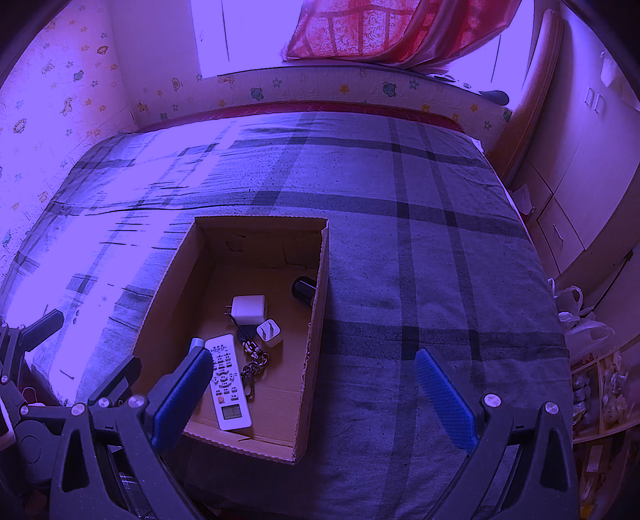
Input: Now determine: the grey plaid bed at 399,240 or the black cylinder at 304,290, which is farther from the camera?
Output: The grey plaid bed.
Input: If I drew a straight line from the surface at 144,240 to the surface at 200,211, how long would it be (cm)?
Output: Approx. 16.2 centimeters.
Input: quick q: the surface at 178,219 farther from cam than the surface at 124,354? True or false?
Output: True.
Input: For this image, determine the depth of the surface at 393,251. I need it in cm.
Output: Approx. 43.9 centimeters.
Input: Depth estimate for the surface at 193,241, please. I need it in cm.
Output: Approx. 35.0 centimeters.
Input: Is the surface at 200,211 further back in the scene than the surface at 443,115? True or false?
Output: False.
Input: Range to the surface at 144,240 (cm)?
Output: Approx. 49.1 centimeters.
